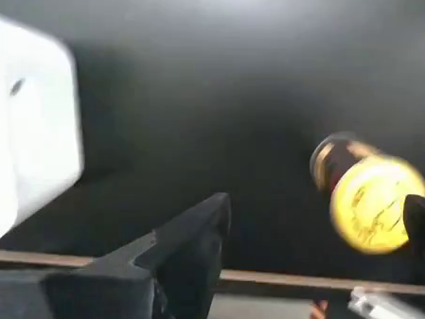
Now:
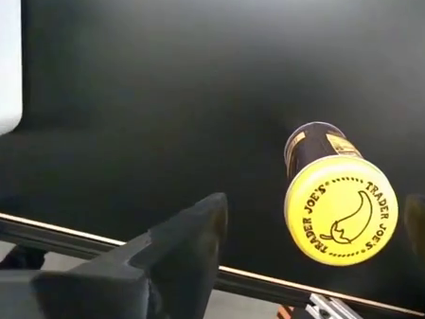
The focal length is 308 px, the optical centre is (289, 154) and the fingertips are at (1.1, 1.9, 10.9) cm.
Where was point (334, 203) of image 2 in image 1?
[373, 201]
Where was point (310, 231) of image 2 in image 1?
[356, 227]
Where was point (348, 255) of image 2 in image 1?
[390, 241]
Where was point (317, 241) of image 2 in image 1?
[362, 235]
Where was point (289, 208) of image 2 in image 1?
[337, 210]
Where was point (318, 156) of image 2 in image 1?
[352, 163]
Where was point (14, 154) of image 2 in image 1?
[79, 203]
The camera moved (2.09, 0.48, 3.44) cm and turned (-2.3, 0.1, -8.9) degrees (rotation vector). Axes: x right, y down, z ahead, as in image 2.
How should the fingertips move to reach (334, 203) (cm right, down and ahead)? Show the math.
Same point in image 1: (373, 201)
Lens distortion: small
Without the rotation = (373, 201) rotated by (2.3, -0.1, 8.9) degrees = (365, 201)
Disparity in x = 365 − 334 = 31 px
Pixels from centre = 365 − 289 = 76 px
Depth = (focal length × move right − pixels from centre × move ahead) ÷ disparity = (308 × 2.09 − 76 × 3.44) ÷ 31 = (643.72 − 261.44) ÷ 31 = 382.28 ÷ 31 = 12.3 cm
Right of the camera = (x − centre x) × depth ÷ focal length = (334 − 289) × 12.3 ÷ 308 = 1.8 cm
Down from the camera = (y − centre y) × depth ÷ focal length = (203 − 154) × 12.3 ÷ 308 = 2.0 cm
Offset = (right, down, depth) − fingertips = (1.8, 2.0, 12.3) − (1.1, 1.9, 10.9) = (0.7, 0.1, 1.4) cm
Between the fingers? maybe
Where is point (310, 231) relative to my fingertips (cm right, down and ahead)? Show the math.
Same point in image 1: (356, 227)
Lens distortion: small
Without the rotation = (356, 227) rotated by (2.3, -0.1, 8.9) degrees = (344, 223)
Disparity in x = 344 − 310 = 34 px
Pixels from centre = 344 − 289 = 55 px
Depth = (focal length × move right − pixels from centre × move ahead) ÷ disparity = (308 × 2.09 − 55 × 3.44) ÷ 34 = (643.72 − 189.2) ÷ 34 = 454.52 ÷ 34 = 13.4 cm
Right of the camera = (x − centre x) × depth ÷ focal length = (310 − 289) × 13.4 ÷ 308 = 0.9 cm
Down from the camera = (y − centre y) × depth ÷ focal length = (231 − 154) × 13.4 ÷ 308 = 3.3 cm
Offset = (right, down, depth) − fingertips = (0.9, 3.3, 13.4) − (1.1, 1.9, 10.9) = (-0.2, 1.4, 2.5) cm
Between the fingers? no
